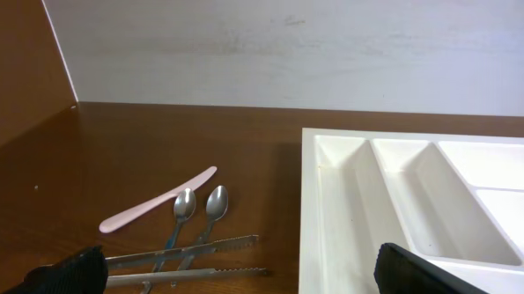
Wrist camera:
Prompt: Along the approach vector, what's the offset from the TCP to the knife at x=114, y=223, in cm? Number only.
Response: 20.4

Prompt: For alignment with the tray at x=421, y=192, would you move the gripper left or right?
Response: right

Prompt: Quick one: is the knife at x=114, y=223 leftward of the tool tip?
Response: yes

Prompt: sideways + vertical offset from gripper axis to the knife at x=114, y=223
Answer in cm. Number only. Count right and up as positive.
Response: -15.6, -14.9

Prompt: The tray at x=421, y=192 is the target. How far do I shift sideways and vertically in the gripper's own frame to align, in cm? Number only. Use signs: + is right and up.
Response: 23.5, -13.2

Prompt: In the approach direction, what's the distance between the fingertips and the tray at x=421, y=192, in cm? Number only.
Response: 24.8

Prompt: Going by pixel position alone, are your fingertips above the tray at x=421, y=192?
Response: no

